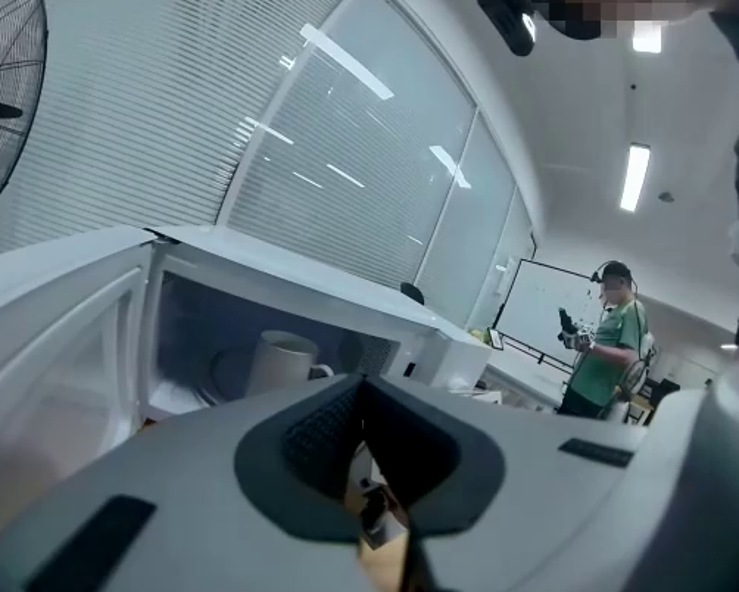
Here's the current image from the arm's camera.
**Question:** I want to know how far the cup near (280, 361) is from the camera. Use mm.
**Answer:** 244 mm

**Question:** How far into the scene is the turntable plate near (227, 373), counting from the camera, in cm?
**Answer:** 32.2 cm

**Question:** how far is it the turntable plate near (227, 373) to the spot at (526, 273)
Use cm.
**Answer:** 281.7 cm

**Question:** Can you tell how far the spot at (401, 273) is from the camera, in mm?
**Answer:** 1274 mm

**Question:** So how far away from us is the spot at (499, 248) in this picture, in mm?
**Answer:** 2109 mm

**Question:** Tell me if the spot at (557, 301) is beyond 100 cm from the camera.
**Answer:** yep

